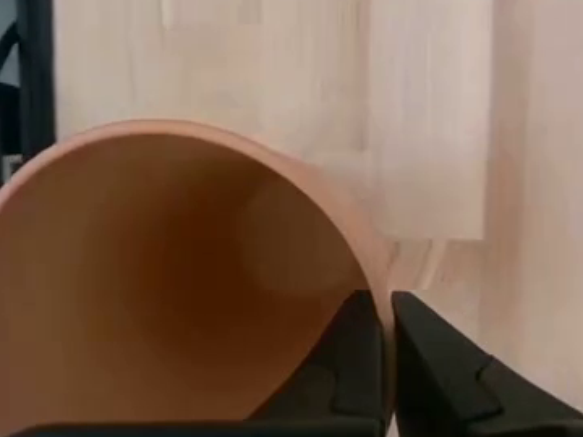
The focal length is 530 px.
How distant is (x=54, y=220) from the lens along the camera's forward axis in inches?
4.63

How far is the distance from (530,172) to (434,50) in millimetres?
58

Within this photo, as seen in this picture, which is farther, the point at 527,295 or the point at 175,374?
the point at 527,295

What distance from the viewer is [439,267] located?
0.659 ft

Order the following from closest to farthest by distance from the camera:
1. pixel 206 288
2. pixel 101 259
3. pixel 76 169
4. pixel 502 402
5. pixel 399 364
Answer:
pixel 502 402 → pixel 399 364 → pixel 76 169 → pixel 101 259 → pixel 206 288

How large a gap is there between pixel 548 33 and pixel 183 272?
151 mm

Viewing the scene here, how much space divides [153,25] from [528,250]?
0.601 feet

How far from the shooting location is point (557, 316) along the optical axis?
0.613 feet

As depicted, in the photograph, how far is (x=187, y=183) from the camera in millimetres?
144

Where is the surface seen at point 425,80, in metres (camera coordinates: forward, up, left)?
(0.197, 0.053, -0.051)

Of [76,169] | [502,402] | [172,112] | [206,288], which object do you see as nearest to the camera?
[502,402]

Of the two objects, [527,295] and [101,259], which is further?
[527,295]

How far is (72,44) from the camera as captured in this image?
0.251m

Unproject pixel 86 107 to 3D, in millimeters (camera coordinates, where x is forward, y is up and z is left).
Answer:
(251, 51, 93)

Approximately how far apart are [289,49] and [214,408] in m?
0.142

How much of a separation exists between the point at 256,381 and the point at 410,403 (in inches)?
3.14

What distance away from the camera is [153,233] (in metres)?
0.147

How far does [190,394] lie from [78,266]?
4.5 cm

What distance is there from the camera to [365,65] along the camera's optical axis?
205 millimetres

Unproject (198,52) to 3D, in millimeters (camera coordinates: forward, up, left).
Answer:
(229, 71, 39)

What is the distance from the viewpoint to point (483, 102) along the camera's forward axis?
190 mm

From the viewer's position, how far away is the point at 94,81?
24.8 cm

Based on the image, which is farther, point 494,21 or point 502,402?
point 494,21
